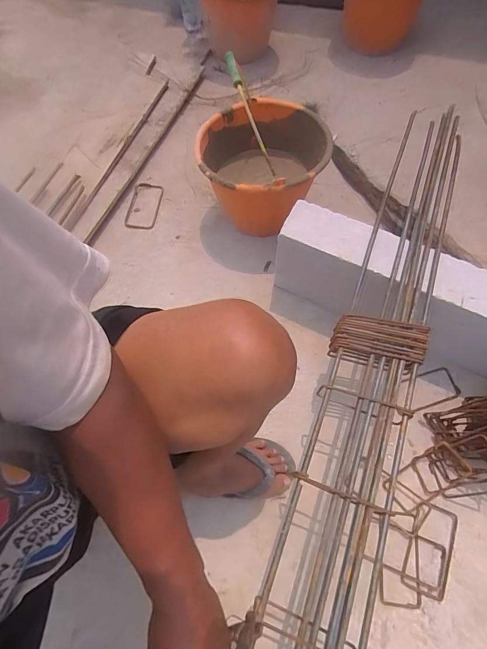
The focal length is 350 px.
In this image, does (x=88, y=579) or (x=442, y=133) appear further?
(x=442, y=133)

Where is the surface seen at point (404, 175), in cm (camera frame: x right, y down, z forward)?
(49.2, -45.5, 105.6)

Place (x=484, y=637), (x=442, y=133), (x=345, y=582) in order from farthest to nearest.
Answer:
1. (x=442, y=133)
2. (x=484, y=637)
3. (x=345, y=582)

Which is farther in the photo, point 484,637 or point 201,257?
point 201,257

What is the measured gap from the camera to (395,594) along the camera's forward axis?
0.651 metres

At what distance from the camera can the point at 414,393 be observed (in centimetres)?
79.9

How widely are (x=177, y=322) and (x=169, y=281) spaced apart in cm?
67.3

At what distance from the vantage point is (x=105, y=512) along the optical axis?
305 mm

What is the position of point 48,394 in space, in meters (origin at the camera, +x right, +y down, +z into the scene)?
(-0.131, 0.047, 0.233)

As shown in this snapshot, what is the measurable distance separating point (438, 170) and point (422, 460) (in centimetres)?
63.6

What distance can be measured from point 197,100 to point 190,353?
1377 mm

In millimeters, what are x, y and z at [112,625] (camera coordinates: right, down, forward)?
(-240, 555, 638)

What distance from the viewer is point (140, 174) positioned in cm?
113.4

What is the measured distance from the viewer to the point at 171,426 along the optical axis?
0.347 metres

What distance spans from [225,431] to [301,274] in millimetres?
537

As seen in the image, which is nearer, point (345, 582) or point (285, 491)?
point (345, 582)

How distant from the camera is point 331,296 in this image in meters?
0.810

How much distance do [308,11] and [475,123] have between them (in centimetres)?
114.9

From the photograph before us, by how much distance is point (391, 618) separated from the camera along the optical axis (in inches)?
25.22

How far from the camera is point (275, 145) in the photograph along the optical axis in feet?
3.468

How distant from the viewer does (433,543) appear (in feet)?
2.231

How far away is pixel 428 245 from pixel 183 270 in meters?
0.615

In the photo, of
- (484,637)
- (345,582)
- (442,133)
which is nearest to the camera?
(345,582)
